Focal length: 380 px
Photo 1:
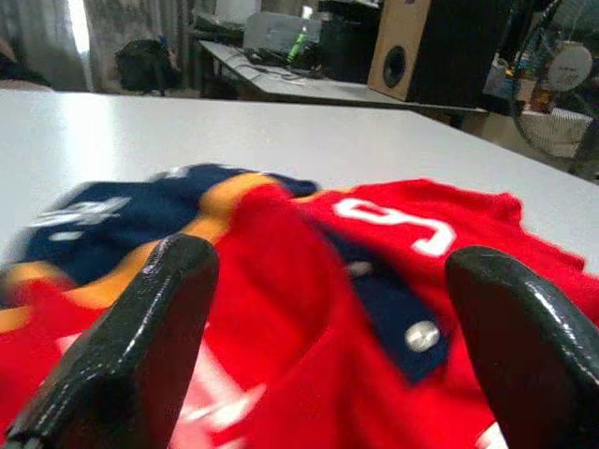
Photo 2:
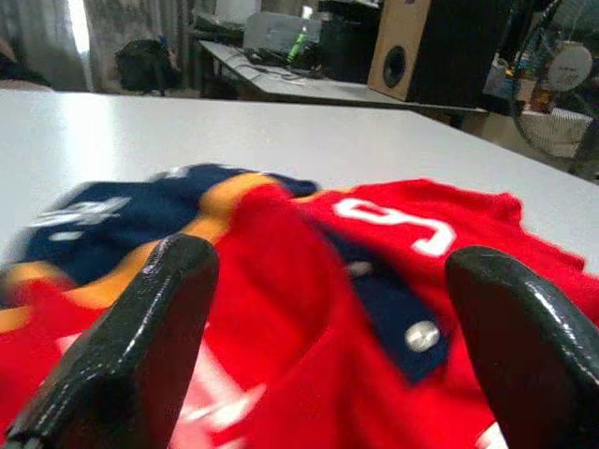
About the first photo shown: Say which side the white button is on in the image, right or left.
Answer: right
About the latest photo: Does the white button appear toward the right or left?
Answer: right
